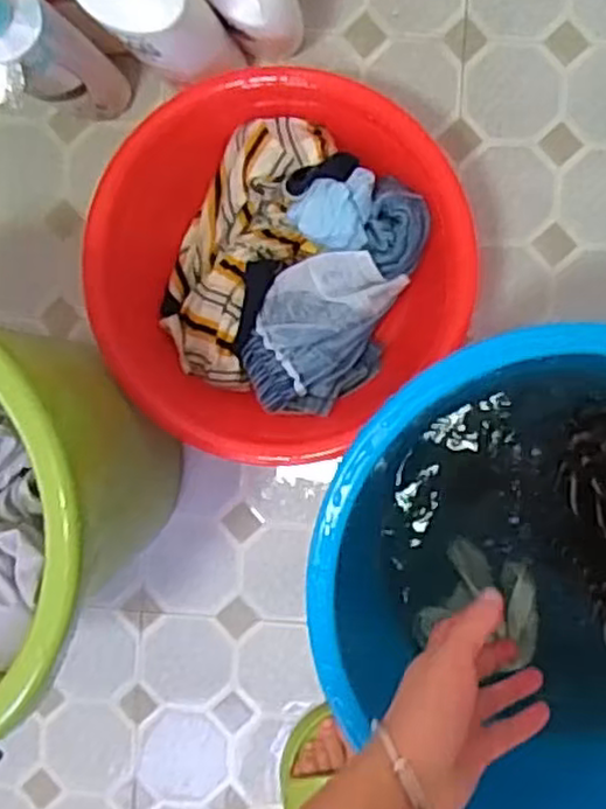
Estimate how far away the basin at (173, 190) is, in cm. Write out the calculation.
Endpoints: (278, 66), (278, 466)
Real size ≈ 37.2 cm
Apparent size = 466 - 66 = 400 px
Focal length ≈ 800 px
Distance from the camera = focal length × real size / apparent size = 800 × 37.2 / 400 = 74.4 cm
